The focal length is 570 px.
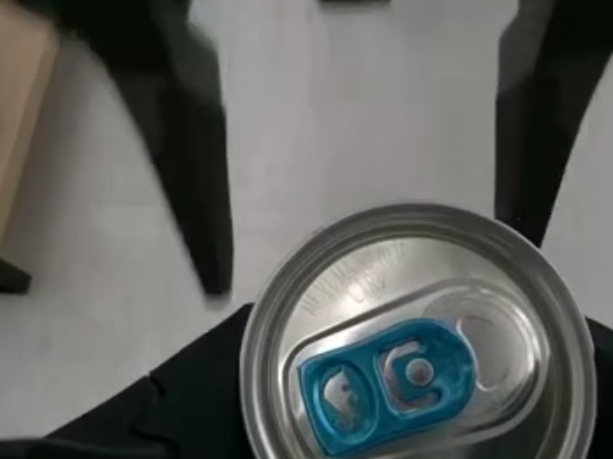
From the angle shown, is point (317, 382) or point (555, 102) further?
point (555, 102)

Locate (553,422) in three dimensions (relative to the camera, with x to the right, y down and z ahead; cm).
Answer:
(3.4, 2.6, 7.5)

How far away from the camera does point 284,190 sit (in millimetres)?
335

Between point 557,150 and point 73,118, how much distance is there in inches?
12.03

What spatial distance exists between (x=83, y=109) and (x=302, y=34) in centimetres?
14.7

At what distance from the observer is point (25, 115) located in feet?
1.024

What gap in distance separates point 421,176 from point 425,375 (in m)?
0.265

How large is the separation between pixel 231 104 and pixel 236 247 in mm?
97

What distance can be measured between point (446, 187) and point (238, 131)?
13.0 centimetres

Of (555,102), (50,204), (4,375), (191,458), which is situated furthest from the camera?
(50,204)

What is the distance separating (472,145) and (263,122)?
0.422 feet

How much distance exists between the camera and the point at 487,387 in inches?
3.08

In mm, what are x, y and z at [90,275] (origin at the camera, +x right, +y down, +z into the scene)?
(-118, 25, 324)

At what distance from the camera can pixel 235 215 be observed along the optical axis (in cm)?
33.1

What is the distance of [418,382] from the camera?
79mm

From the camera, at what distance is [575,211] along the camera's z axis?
31.9 cm

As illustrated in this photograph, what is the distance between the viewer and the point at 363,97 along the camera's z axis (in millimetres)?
357

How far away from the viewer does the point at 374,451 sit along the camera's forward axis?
0.076 m

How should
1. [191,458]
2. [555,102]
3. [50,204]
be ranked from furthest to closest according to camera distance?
1. [50,204]
2. [555,102]
3. [191,458]

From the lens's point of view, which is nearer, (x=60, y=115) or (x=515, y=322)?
(x=515, y=322)

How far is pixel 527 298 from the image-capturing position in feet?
0.266

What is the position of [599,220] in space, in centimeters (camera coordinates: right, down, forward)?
(16.9, -0.5, 31.5)
